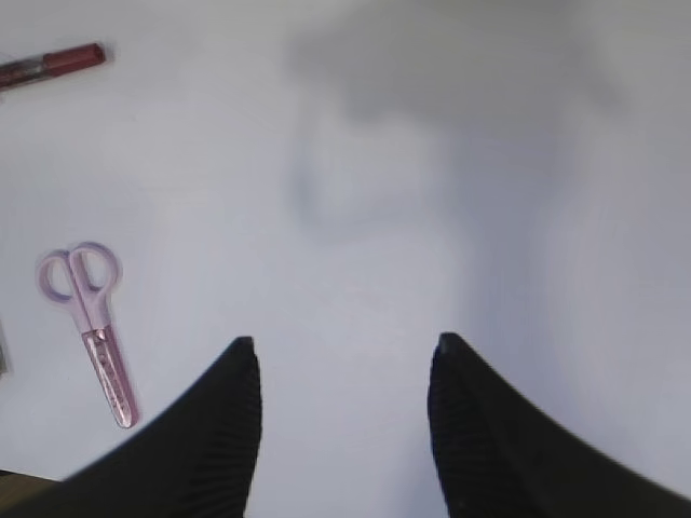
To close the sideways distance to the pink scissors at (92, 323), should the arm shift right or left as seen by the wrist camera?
left
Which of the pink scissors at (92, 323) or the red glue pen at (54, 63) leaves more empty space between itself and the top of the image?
the pink scissors
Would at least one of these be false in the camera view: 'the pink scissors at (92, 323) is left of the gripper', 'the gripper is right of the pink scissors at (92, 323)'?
no
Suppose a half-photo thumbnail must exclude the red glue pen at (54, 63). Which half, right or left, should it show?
right
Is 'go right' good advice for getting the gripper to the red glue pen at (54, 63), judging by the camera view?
no
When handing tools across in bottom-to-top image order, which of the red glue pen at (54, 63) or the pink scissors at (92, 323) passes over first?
the pink scissors
